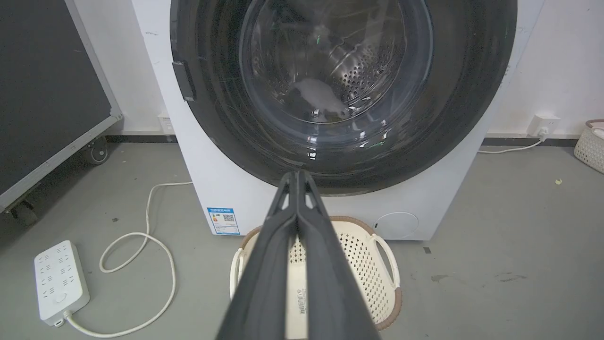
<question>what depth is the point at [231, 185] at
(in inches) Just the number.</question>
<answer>21.0</answer>
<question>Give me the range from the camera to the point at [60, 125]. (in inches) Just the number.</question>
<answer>30.6</answer>
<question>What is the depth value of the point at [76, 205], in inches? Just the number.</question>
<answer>31.9</answer>
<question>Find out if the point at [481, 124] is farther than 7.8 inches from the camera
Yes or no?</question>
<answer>Yes</answer>
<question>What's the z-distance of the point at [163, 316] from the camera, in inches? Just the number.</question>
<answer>20.1</answer>
